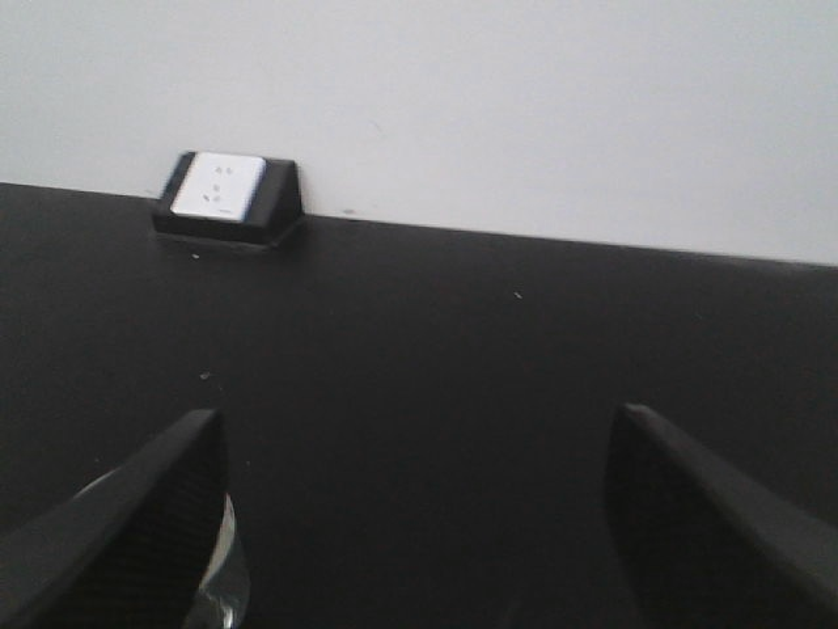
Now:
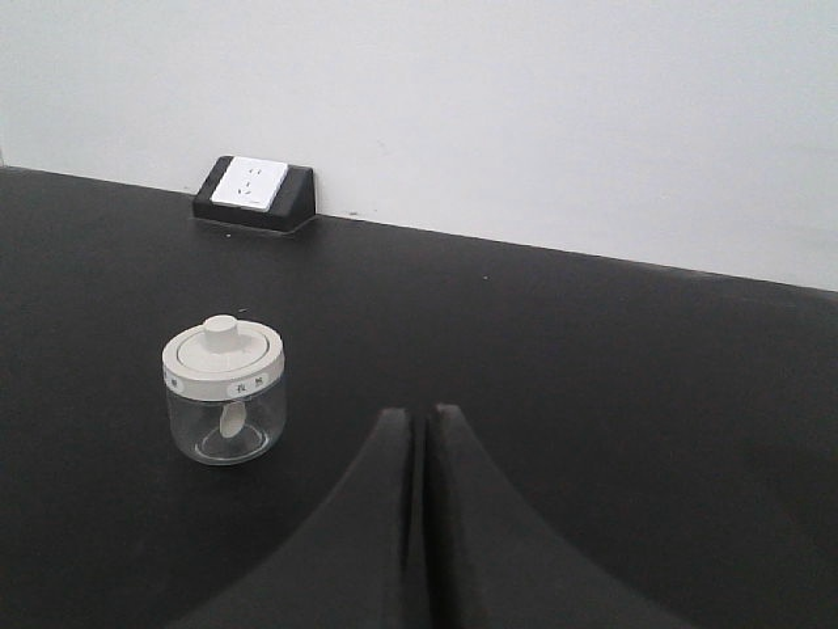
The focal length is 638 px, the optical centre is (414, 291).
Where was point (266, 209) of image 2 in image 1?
[239, 218]
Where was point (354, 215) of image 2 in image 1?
[350, 213]
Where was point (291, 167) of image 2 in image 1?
[269, 161]
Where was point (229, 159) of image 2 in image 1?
[193, 156]
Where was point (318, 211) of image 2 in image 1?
[306, 211]
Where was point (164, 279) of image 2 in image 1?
[110, 332]
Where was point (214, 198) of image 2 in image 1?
[175, 208]
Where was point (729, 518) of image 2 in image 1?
out of view
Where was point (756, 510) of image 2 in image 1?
out of view
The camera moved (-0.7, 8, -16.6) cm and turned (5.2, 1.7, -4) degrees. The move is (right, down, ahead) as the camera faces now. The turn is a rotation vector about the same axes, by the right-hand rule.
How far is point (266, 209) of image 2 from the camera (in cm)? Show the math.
Same point in image 1: (239, 218)
Lens distortion: small
Without the rotation = (239, 218) rotated by (-5.2, -1.7, 4) degrees = (223, 263)
Parallax in y = 263 - 209 = 54 px
Pixels from centre = 263 - 291 = -28 px
Depth = (focal length * move down - pixels from centre * move ahead) / parallax = (638 * 8 - (-28) * (-16.6)) / 54 = (5104 - 464.8) / 54 = 4639.2 / 54 = 85.9 cm
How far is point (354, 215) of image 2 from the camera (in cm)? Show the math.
Same point in image 1: (350, 213)
Lens distortion: small
Without the rotation = (350, 213) rotated by (-5.2, -1.7, 4) degrees = (335, 266)
Parallax in y = 266 - 215 = 51 px
Pixels from centre = 266 - 291 = -25 px
Depth = (focal length * move down - pixels from centre * move ahead) / parallax = (638 * 8 - (-25) * (-16.6)) / 51 = (5104 - 415) / 51 = 4689 / 51 = 91.9 cm
